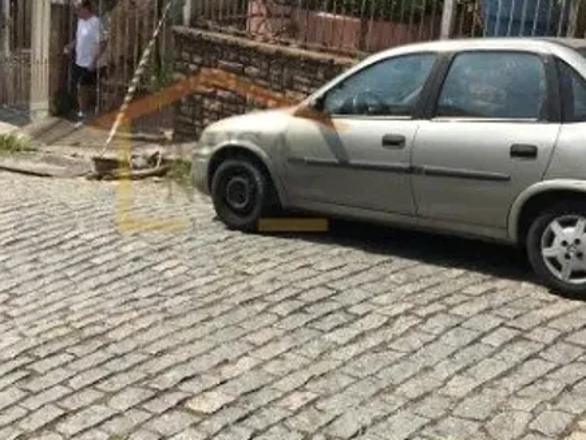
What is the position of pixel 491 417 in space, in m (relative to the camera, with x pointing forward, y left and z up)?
(4.43, -0.83, -0.83)

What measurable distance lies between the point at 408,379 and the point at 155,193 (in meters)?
5.04

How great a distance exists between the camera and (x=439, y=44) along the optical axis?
6593 millimetres

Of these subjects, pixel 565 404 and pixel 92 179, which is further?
pixel 92 179

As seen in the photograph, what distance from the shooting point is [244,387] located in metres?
4.80

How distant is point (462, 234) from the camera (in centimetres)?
644

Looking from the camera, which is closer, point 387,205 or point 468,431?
point 468,431

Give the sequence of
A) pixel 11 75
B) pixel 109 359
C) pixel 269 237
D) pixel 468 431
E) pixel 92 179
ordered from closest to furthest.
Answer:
pixel 468 431 < pixel 109 359 < pixel 269 237 < pixel 92 179 < pixel 11 75

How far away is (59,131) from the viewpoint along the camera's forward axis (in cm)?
1353

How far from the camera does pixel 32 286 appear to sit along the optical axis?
640cm

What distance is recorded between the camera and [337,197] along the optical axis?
22.9 ft

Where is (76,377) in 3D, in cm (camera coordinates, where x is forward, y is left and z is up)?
(501, 107, -78)

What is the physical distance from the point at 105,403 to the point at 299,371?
939 millimetres

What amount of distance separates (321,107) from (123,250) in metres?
1.73

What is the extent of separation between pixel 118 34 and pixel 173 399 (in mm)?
9222

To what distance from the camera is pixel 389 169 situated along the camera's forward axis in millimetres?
6594

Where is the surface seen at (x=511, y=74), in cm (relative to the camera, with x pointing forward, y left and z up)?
(616, -131, 88)

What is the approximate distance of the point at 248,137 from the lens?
7.42 meters

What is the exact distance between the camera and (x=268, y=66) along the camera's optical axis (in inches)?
425

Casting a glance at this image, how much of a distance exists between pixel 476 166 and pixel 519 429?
2203 mm

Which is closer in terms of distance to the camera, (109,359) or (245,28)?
(109,359)

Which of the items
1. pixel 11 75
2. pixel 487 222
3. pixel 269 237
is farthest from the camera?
pixel 11 75

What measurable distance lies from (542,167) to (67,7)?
370 inches
